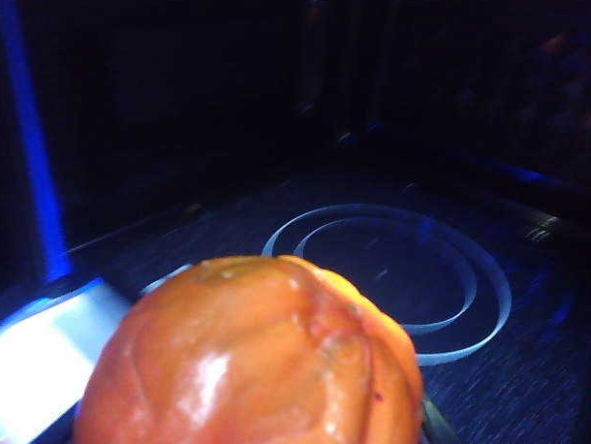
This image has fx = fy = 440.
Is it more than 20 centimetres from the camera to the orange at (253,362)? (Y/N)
N
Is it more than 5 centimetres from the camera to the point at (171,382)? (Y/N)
Y
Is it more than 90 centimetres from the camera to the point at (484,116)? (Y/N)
N
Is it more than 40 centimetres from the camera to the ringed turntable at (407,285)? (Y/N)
N
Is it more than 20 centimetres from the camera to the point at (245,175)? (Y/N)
Y
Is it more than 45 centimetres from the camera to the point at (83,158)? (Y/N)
N
